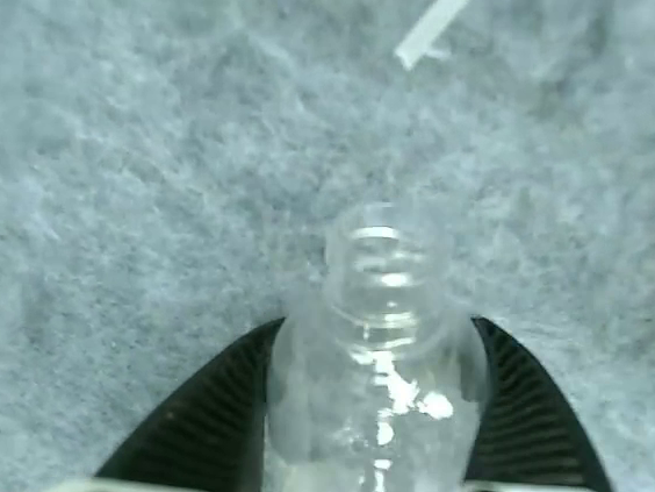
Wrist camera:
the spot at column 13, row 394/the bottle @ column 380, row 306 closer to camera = bottle @ column 380, row 306
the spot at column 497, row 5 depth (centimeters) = 8.5
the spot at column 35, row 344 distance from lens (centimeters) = 13.4
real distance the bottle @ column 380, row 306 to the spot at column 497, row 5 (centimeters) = 5.9
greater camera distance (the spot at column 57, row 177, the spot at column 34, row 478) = spot at column 34, row 478
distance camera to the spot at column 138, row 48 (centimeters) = 9.6
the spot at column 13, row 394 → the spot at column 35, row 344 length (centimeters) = 2.1
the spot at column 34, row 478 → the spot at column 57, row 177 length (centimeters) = 10.1
